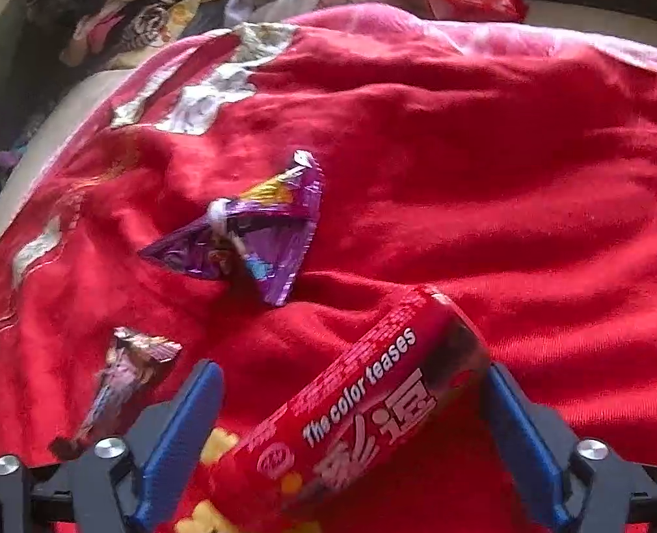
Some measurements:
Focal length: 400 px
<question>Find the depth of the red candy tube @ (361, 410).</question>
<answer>3.7in</answer>
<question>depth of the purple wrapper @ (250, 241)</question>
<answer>6.0in</answer>
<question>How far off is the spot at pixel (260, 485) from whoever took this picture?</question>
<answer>3.7in</answer>
